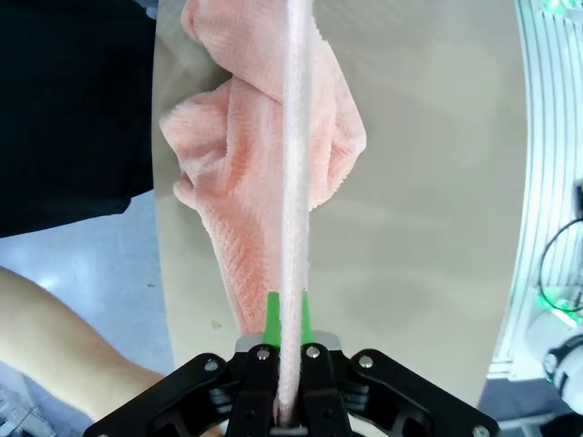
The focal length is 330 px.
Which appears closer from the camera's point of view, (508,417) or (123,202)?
(123,202)

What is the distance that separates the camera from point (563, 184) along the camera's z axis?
1.681ft

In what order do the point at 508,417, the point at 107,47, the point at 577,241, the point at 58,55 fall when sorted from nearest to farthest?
the point at 58,55
the point at 107,47
the point at 577,241
the point at 508,417

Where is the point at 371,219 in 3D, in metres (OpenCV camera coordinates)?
(0.117, -0.006, 0.470)

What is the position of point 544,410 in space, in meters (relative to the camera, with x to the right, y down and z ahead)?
(1.593, 1.171, 1.383)

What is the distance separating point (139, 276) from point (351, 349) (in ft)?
4.747

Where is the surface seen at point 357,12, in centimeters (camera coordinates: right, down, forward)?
(9.8, -31.1, 41.0)

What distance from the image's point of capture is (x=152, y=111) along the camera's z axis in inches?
20.01

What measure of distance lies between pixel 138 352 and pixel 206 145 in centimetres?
178.5

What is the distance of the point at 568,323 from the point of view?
0.481 metres

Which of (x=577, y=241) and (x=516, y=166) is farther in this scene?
(x=577, y=241)

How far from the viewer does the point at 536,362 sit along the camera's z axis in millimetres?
575

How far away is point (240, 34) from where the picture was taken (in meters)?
0.377

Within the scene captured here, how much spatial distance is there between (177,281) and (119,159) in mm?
236

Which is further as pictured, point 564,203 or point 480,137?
point 564,203

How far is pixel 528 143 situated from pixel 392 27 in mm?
360

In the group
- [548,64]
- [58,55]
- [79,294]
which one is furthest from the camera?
[79,294]

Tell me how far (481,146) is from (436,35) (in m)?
0.174

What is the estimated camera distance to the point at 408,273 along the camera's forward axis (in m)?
0.475

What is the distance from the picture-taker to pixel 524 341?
0.582 m

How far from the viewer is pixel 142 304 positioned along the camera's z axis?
167.6 cm

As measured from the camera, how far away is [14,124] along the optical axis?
0.938 ft

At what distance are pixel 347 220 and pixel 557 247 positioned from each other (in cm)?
48.8
